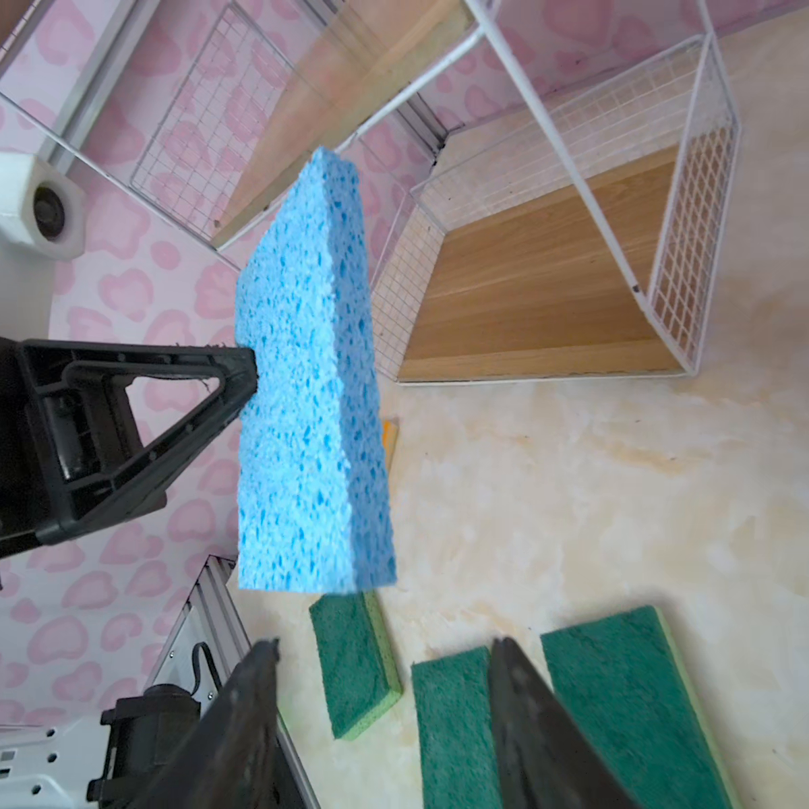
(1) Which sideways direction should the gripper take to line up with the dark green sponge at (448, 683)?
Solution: right
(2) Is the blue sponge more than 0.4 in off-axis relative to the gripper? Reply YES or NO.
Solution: YES
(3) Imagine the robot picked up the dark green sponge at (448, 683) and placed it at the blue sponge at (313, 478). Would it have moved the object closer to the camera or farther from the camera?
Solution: closer
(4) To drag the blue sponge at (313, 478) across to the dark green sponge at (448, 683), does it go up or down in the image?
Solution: down
